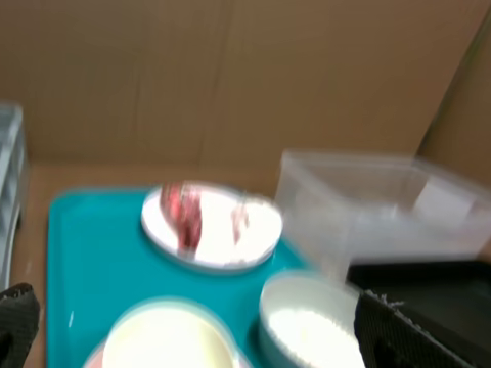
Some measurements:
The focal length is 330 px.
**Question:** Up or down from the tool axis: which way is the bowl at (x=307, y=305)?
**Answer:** Down.

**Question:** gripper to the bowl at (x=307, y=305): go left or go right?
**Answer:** Right.

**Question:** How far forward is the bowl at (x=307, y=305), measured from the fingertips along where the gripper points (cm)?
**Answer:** Roughly 19 cm.

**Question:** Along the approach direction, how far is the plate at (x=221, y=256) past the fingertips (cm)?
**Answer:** Roughly 26 cm.

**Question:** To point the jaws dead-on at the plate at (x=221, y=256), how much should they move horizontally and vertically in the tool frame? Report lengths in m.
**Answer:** 0.03 m right / 0.19 m down.

